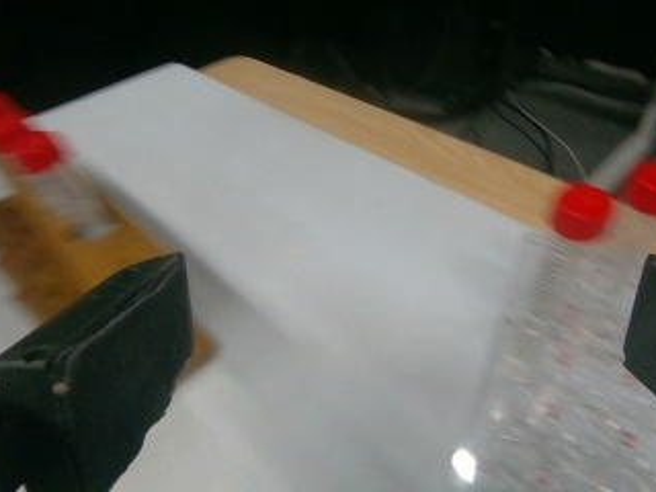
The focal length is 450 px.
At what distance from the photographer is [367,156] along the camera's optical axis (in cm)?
39.9

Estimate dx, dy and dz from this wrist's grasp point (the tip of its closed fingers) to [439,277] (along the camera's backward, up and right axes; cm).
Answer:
(-18.2, -1.5, 5.7)

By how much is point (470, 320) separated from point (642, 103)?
180.6 cm

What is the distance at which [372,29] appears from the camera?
1418mm

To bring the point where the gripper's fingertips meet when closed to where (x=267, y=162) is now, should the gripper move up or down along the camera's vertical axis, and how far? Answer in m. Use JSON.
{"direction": "up", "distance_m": 0.081}

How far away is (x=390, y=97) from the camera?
1.564 m

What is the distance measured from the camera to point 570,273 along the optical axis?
16.4 centimetres

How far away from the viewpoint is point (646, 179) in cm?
15.2

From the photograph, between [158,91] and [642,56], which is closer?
[158,91]

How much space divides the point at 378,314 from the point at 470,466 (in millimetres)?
101

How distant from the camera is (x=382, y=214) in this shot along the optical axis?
34.3cm

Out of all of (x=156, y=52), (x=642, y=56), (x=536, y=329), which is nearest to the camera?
(x=536, y=329)

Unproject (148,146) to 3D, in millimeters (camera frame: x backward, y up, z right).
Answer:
(-444, 96, -172)

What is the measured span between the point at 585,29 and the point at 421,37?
2.903 feet

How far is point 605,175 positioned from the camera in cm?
126.8

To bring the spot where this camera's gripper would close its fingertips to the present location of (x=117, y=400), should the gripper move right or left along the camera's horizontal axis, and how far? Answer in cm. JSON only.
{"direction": "left", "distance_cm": 4.8}

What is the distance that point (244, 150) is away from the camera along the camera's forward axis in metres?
0.424

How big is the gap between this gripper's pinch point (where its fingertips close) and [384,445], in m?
0.144

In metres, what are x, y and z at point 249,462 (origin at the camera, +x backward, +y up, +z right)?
(-0.222, -0.107, -0.038)

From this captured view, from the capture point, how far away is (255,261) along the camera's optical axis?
1.051 ft

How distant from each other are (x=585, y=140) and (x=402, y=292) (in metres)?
1.482

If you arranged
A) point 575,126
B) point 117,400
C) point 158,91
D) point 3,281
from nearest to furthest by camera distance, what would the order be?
point 117,400, point 3,281, point 158,91, point 575,126

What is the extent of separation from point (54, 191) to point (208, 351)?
11.3cm

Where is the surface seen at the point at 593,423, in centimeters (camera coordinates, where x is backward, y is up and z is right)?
(-20.8, -8.7, 13.0)

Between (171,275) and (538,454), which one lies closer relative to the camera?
(171,275)

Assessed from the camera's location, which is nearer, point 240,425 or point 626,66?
point 240,425

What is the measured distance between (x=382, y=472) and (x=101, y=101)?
1.638 ft
